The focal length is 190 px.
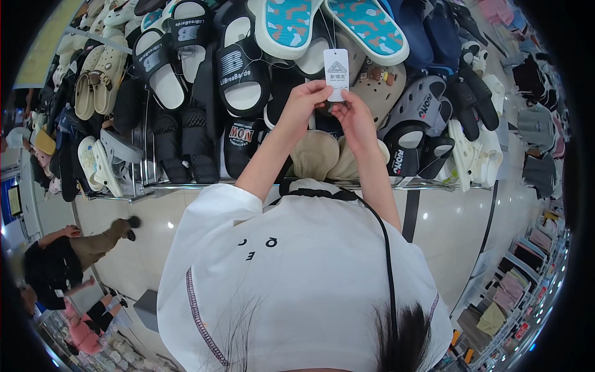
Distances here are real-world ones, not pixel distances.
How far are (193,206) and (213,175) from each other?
0.338 m

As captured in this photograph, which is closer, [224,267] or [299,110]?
[224,267]

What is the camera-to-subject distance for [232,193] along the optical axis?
0.314 meters

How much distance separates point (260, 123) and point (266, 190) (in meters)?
0.209

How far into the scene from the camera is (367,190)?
32.1cm

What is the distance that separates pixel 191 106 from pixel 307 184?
0.430 metres

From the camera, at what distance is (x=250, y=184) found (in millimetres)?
325

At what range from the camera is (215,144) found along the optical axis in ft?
1.798

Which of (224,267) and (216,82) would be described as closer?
(224,267)

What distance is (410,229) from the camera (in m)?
1.350

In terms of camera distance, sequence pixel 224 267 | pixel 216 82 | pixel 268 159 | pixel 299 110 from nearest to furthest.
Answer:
1. pixel 224 267
2. pixel 299 110
3. pixel 268 159
4. pixel 216 82

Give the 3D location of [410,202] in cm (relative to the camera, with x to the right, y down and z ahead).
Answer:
(102.7, 13.1, 133.9)

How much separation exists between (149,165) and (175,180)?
0.149m

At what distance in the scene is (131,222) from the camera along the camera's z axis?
4.571ft

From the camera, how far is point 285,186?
17.56 inches

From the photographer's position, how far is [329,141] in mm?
364

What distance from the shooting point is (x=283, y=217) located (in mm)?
263

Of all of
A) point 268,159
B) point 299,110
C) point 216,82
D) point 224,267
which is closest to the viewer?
point 224,267

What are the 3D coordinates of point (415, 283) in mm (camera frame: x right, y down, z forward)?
(169, 127, 184)

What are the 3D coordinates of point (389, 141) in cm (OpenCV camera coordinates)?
(28.2, -12.5, 45.6)

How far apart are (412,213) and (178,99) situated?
66.86 inches

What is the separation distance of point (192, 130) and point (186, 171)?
158 millimetres

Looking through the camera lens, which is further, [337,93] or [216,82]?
[216,82]
